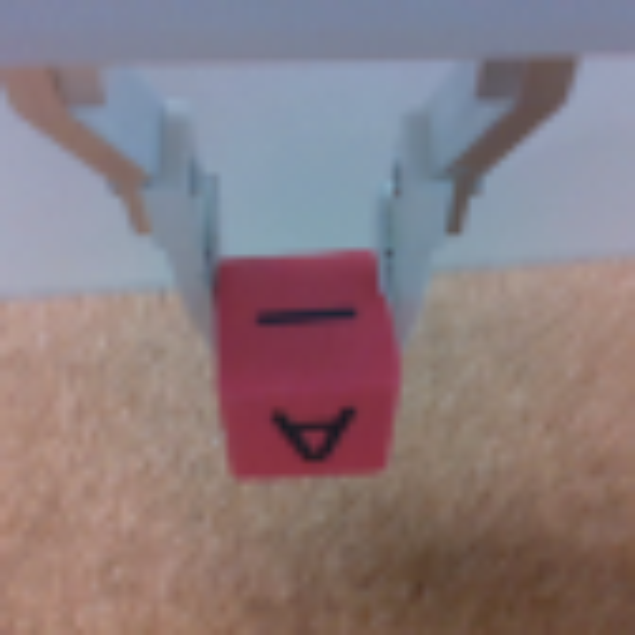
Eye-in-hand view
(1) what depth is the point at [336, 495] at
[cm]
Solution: Depth: 24.9 cm.
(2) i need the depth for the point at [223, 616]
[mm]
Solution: Depth: 222 mm.
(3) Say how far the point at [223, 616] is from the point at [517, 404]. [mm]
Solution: Best guess: 121 mm.
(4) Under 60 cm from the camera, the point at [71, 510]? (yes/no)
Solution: Yes.
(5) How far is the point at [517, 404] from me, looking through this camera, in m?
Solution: Roughly 0.275 m from the viewpoint.
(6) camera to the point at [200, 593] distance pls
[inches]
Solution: I'd estimate 8.9 in.
